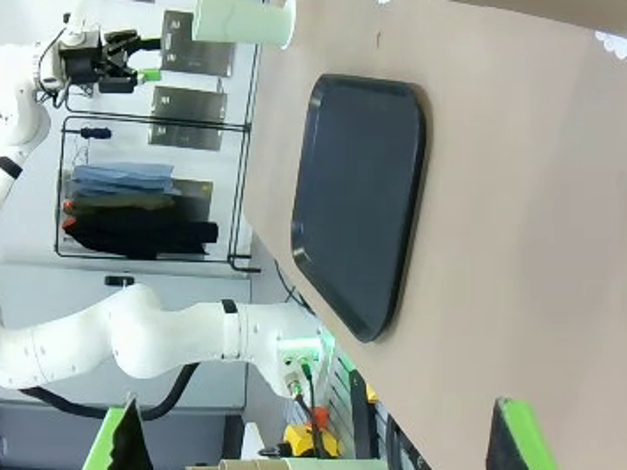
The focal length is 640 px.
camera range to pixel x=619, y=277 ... 342 millimetres
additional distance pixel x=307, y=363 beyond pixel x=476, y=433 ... 684 millimetres
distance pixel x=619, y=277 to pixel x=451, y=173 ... 211 millimetres
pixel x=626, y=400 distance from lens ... 326 millimetres
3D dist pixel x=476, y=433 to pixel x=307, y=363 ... 702 millimetres
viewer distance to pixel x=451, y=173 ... 529 millimetres
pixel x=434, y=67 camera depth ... 567 millimetres
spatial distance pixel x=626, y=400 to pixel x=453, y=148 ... 267 millimetres
